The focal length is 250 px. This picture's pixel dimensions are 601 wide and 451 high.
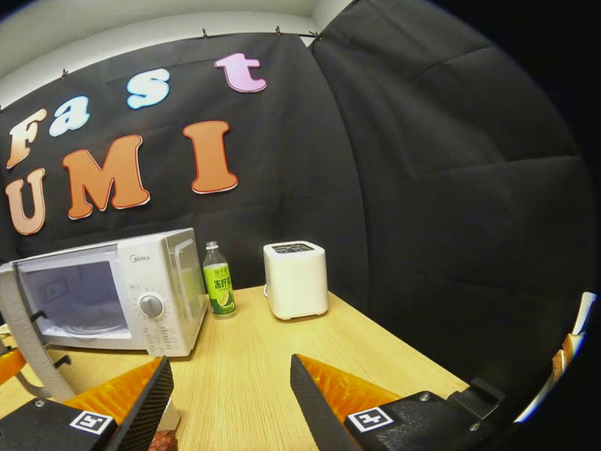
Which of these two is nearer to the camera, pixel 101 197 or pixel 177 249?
pixel 177 249

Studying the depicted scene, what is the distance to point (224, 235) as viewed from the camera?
800 millimetres

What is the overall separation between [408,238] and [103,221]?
1060 mm

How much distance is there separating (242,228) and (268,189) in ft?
0.580

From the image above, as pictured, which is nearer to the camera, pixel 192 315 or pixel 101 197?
pixel 192 315

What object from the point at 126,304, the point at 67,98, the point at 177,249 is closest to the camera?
the point at 126,304

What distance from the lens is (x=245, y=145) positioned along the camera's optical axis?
0.813m

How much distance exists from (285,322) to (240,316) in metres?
0.124

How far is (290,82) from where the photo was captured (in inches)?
33.95

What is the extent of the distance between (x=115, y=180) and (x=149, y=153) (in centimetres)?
16.5

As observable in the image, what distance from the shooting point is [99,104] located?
25.19 inches

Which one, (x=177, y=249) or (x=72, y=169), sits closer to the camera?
(x=177, y=249)

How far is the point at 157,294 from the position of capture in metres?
0.322

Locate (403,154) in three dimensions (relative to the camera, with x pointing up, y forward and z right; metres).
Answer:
(0.269, 0.753, 0.361)

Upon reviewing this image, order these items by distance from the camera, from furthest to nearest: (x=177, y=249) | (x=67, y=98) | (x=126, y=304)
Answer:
(x=67, y=98) > (x=177, y=249) > (x=126, y=304)

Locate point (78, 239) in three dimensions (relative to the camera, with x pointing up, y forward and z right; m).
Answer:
(-0.038, 0.638, -0.805)

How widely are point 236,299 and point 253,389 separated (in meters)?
0.428

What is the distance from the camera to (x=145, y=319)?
0.316 m

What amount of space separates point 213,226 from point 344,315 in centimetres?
53.2

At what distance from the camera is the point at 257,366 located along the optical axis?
0.332 m

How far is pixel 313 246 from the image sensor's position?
0.562m

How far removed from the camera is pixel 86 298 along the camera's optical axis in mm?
438

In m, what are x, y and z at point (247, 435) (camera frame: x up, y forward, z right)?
(-0.261, 0.176, -0.035)
